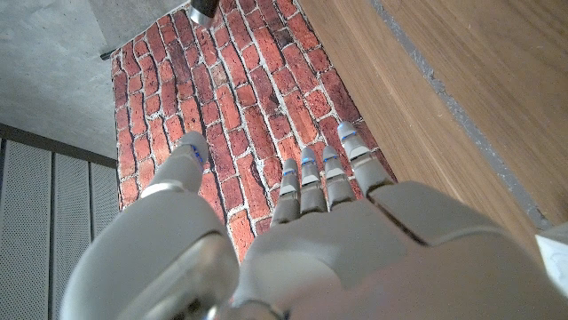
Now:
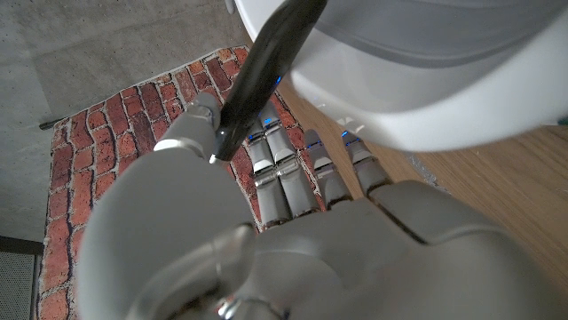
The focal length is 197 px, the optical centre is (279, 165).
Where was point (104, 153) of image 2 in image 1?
[149, 78]
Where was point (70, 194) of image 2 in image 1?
[129, 111]
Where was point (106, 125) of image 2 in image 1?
[148, 54]
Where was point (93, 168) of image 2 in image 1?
[143, 91]
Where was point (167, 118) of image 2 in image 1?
[197, 45]
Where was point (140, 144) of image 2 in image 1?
[177, 70]
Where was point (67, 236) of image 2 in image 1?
[130, 142]
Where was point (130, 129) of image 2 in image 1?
[168, 56]
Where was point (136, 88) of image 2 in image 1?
[169, 16]
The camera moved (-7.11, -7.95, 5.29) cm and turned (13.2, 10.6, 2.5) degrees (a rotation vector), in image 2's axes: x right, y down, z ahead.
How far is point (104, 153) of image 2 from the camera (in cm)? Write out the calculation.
Match in image 1: (149, 78)
Lens distortion: small, but non-square pixels can throw off triangulation
Estimated depth ~ 69.8 cm
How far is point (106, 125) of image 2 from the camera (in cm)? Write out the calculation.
Match in image 1: (148, 54)
Lens distortion: small, but non-square pixels can throw off triangulation
Estimated depth ~ 74.6 cm
